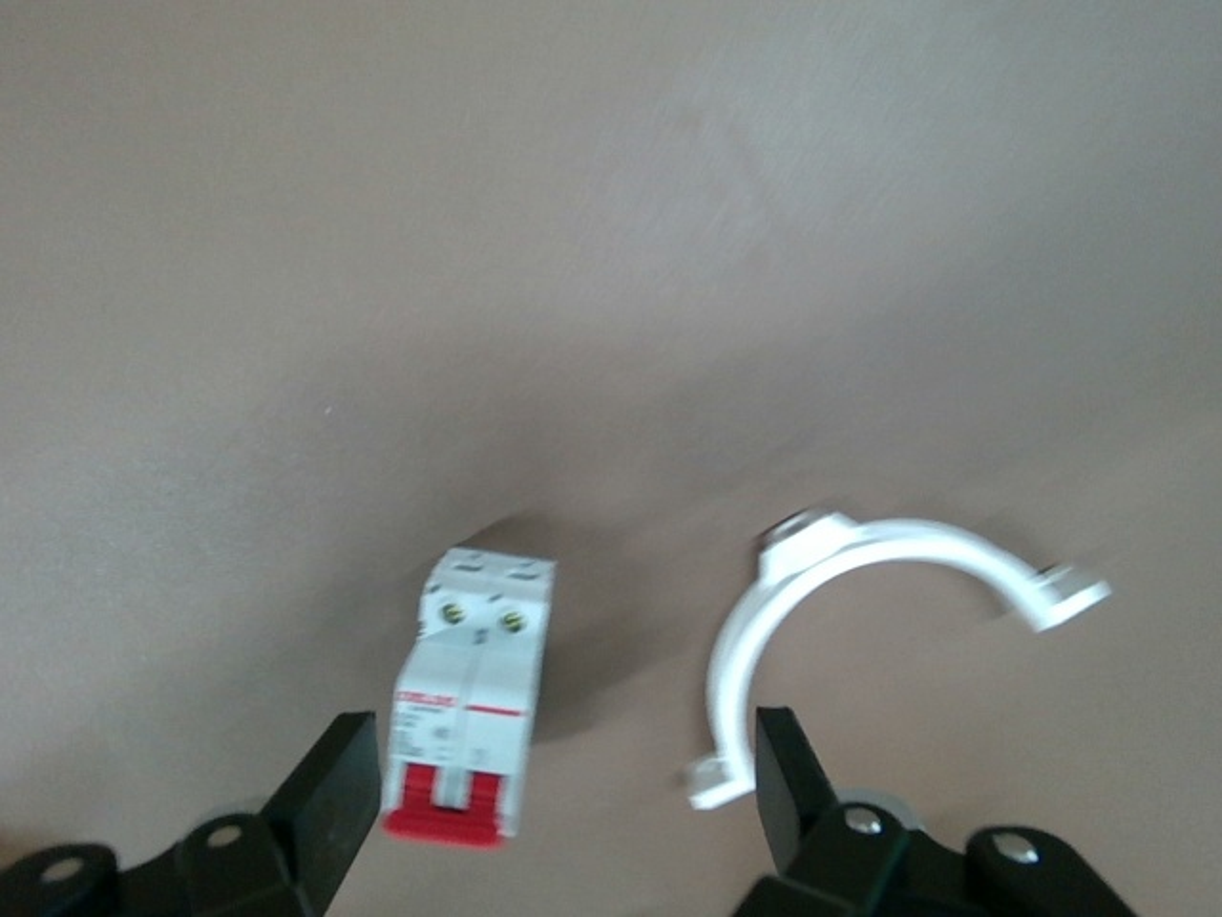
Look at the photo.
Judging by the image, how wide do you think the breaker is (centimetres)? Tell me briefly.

I'd put it at 3.7cm.

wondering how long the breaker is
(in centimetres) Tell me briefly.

Approximately 8.5cm.

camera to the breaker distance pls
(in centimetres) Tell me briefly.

Looks like 20.0cm.

